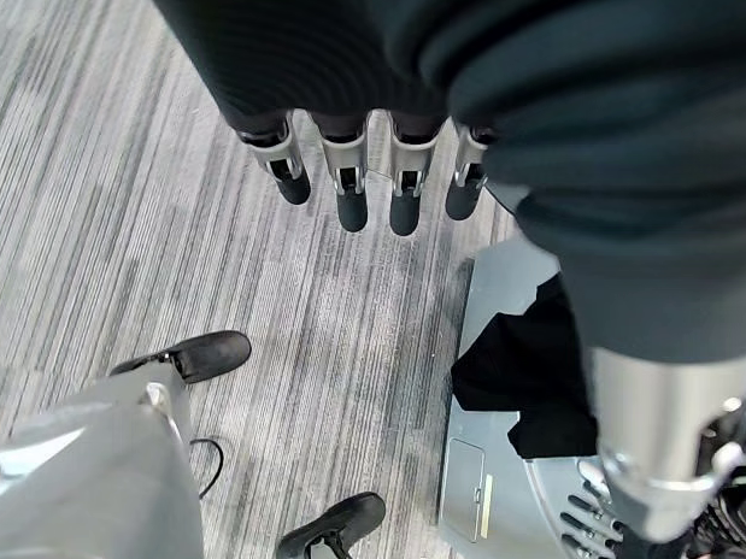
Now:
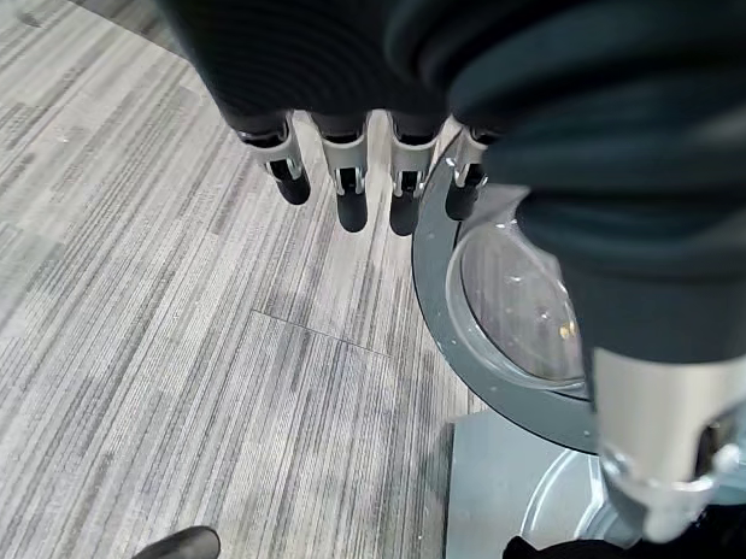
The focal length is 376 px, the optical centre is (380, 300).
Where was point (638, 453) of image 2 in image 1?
on the gripper
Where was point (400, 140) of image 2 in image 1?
on the gripper
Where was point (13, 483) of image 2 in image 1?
[46, 282]
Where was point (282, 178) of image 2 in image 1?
on the gripper
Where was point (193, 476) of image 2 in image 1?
[219, 287]
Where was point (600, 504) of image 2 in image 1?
hidden
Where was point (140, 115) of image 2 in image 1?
out of view
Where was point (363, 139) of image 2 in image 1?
on the gripper
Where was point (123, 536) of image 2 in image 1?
[161, 332]
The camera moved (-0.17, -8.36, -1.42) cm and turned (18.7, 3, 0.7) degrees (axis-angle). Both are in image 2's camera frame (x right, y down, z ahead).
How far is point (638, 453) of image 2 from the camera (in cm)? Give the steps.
Same point in image 1: it moves with the camera, so can't triangulate
Depth ~ 7.5 cm
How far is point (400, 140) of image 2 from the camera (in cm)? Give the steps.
Same point in image 1: it moves with the camera, so can't triangulate
Depth ~ 12.9 cm
